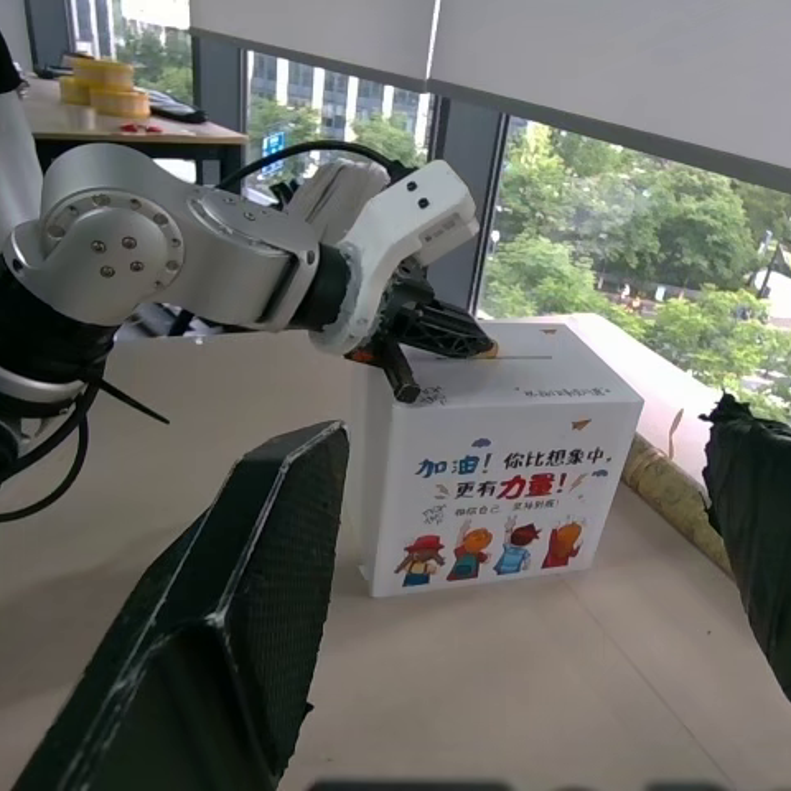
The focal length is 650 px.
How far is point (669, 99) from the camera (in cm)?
75.4
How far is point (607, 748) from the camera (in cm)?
37.1
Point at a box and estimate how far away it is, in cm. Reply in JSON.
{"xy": [482, 482], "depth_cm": 45.7}
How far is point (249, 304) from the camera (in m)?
0.329
